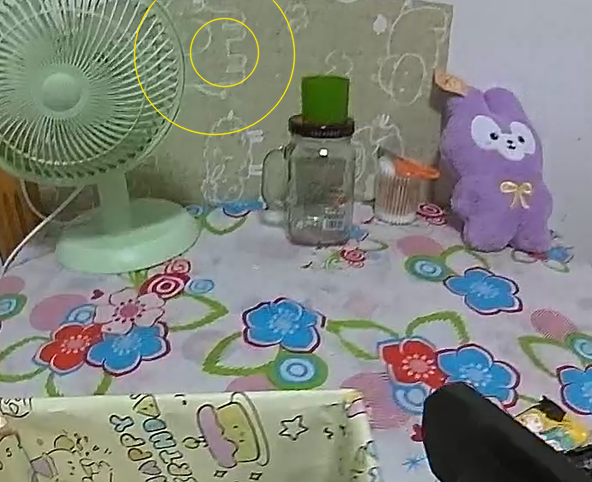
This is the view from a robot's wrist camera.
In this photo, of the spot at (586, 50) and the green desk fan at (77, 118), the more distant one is the spot at (586, 50).
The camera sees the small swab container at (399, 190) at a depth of 65.0 centimetres.
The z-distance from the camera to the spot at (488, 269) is 56.9 centimetres.
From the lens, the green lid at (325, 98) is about 54.6 centimetres away.
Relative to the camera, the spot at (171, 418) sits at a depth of 24.2 centimetres.
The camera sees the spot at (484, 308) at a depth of 50.0 centimetres.
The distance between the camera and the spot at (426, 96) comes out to 68.4 centimetres.
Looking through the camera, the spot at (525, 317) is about 48.5 centimetres away.
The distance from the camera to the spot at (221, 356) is 42.4 centimetres.
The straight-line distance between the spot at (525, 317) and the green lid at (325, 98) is 30.0 centimetres.
